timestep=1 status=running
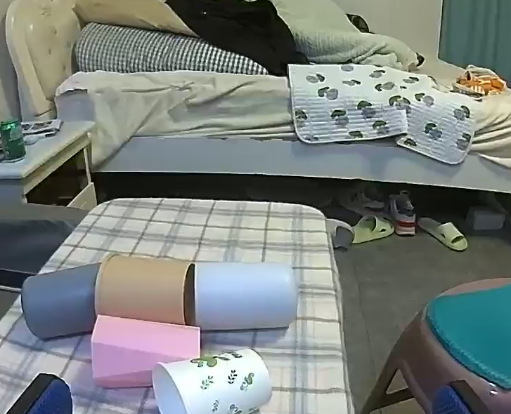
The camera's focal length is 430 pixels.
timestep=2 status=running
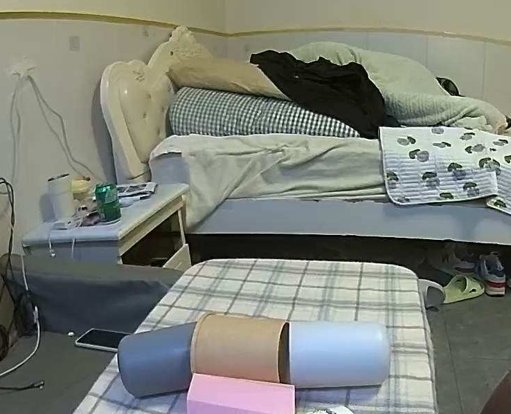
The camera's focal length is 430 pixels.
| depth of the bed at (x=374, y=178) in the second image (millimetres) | 1463 |
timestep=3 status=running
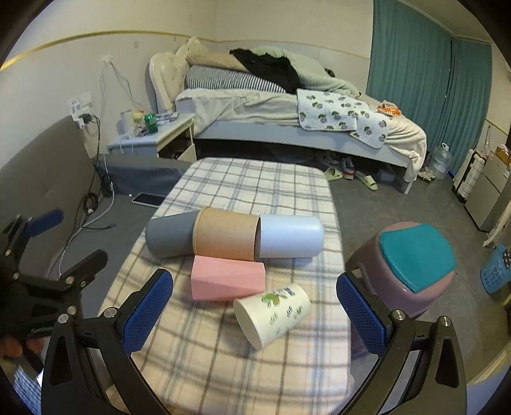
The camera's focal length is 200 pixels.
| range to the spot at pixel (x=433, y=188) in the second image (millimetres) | 1383 |
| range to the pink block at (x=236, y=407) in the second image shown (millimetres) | 336 |
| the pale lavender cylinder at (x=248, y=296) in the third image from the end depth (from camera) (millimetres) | 416 |
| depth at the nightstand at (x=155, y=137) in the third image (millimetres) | 848 |
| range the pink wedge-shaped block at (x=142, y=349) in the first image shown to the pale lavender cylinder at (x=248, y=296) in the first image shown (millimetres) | 118 |
